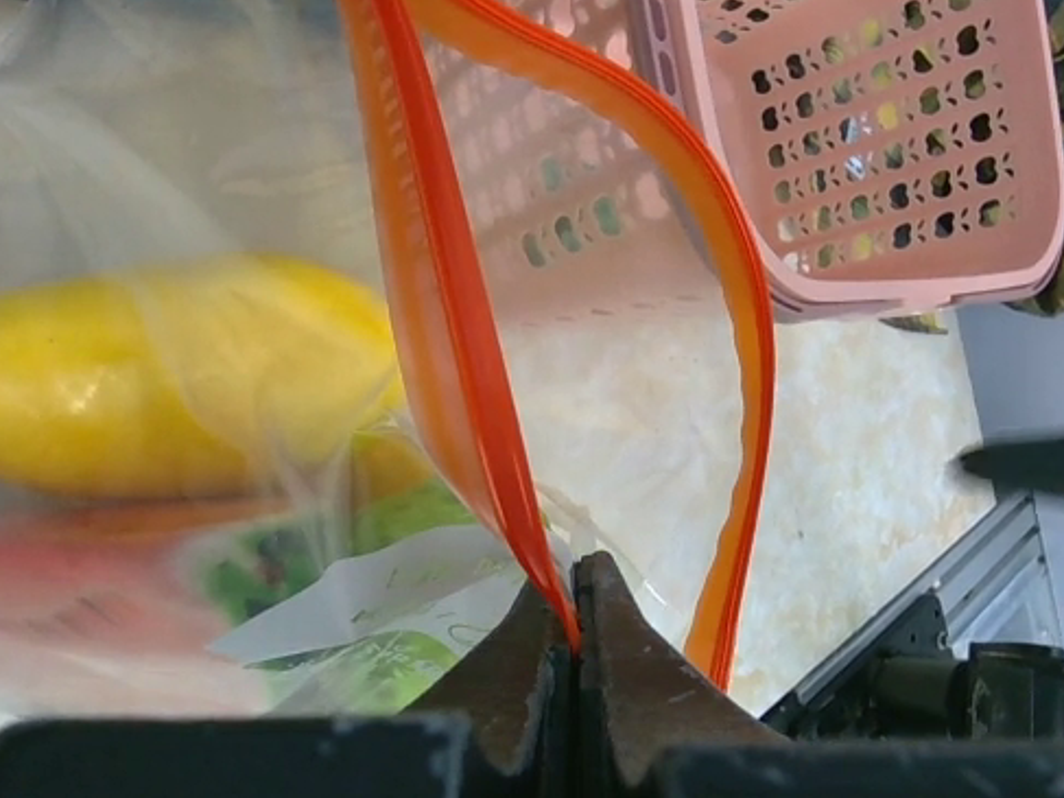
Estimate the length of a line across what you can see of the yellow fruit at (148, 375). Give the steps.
Actual span ≈ 7.5 cm
Opposite edges: (135, 271), (163, 494)
Apparent span = √((163 − 135)² + (494 − 271)²) = 225 px
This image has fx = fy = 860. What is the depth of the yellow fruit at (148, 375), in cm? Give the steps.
Depth = focal length × actual span / apparent span = 860 × 7.5 / 225 = 28.7 cm
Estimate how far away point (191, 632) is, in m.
0.282
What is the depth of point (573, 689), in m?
0.093
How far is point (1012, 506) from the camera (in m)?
0.756
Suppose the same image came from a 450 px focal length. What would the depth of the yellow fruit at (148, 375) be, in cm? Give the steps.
Depth = focal length × actual span / apparent span = 450 × 7.5 / 225 = 15.0 cm
